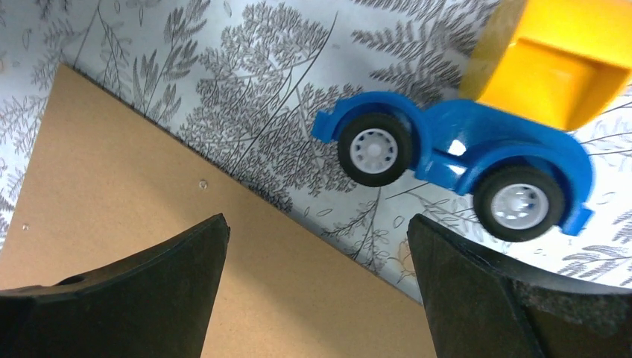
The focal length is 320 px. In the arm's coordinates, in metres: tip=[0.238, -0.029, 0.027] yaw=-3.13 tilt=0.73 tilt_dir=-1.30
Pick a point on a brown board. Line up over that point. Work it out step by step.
Brown board: pixel (112, 195)
Where the gripper would land: (328, 209)
Gap right in the image ~ -0.139 m
Gap up in the image ~ 0.002 m
Image right, in the arm's axes = (cos(yaw), sin(yaw)) = (cos(-3.13), sin(-3.13)) = (-1.000, -0.012)
Image up, in the arm's axes = (-sin(yaw), cos(yaw)) = (0.012, -1.000)
Move = gap right * image right + gap up * image up = -0.139 * (-1.000, -0.012) + 0.002 * (0.012, -1.000) = (0.139, 0.000) m
Goal = tip + move = (0.238, -0.029) + (0.139, 0.000) = (0.377, -0.029) m
Distance to move = sqrt(0.139**2 + 0.000**2) = 0.139 m
Lined up before moving (within 0.02 m)? 0.139 >= 0.02, so no
